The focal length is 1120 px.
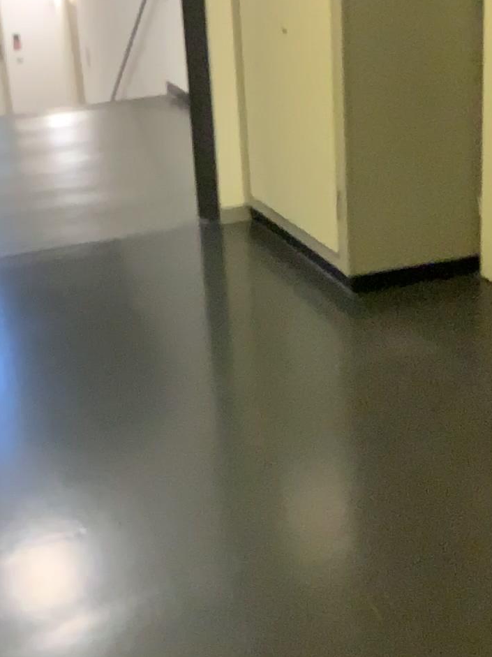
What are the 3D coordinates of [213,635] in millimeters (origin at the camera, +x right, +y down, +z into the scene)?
(-69, 648, 2377)

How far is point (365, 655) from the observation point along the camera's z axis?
2.28 meters

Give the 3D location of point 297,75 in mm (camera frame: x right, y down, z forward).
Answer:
(195, -975, 4341)

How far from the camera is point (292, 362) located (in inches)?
147

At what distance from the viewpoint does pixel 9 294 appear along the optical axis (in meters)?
4.54

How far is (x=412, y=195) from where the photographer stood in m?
4.18

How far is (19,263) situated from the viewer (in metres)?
4.93

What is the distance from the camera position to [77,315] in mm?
4261

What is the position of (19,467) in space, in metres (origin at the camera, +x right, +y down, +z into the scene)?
(-0.64, 0.39, 3.15)

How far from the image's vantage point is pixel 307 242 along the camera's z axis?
4.65 metres

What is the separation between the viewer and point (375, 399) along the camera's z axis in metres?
3.45

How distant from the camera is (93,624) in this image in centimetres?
243

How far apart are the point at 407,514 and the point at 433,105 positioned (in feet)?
5.98
